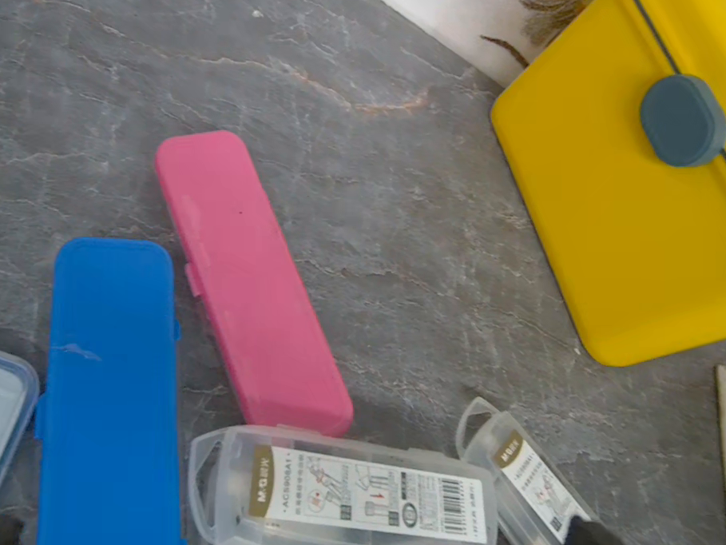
Query: What's the distance to the blue case at pixel (107,471) from the camera position (cm)? Return JSON.
Result: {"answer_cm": 18.9}
Query: What's the camera depth reading for the pink case at pixel (251,279) (cm)? Return JSON.
Result: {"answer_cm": 24.9}
Query: How far off is the pink case at pixel (251,279) from the spot at (457,196) (cm)? Return JSON.
Result: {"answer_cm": 17.3}
Query: distance camera the spot at (9,1)
I need it in cm. Return JSON.
Result: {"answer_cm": 25.2}
